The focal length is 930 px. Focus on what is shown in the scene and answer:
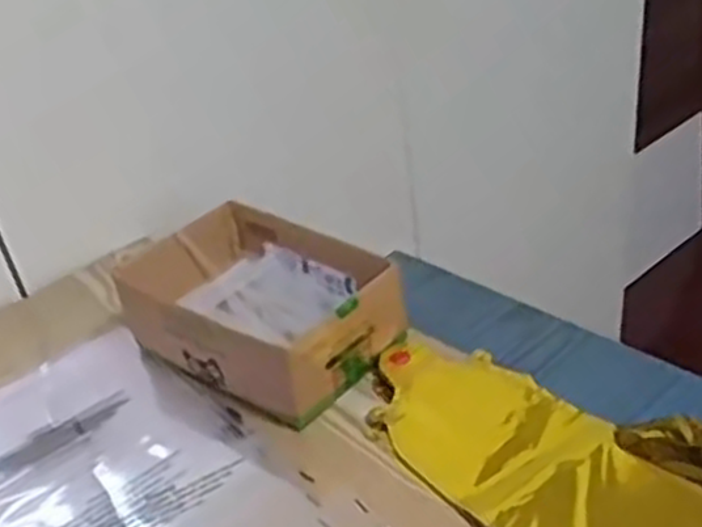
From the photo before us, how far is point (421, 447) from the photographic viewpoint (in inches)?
24.36

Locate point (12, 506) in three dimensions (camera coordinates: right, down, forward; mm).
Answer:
(-219, 160, 616)

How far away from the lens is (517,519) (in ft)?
1.776

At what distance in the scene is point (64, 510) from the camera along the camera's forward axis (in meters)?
0.607

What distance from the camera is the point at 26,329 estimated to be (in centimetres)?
81.6

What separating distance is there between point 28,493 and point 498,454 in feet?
1.025

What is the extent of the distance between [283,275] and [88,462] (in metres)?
0.212

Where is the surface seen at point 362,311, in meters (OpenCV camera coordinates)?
(0.009, 0.035, 0.667)

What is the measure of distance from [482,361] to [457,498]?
136 millimetres

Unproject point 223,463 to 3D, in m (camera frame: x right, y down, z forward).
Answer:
(-0.085, 0.135, 0.626)

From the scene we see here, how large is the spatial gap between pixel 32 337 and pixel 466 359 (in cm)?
37.0

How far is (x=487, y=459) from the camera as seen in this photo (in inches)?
23.74

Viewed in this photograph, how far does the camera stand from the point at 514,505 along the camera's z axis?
22.12 inches

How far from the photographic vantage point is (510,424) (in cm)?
62.4

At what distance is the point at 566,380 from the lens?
2.510 feet

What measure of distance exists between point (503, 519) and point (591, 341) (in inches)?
9.80

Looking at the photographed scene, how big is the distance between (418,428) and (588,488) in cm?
13.1

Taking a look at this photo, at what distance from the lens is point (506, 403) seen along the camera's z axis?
64.4 cm
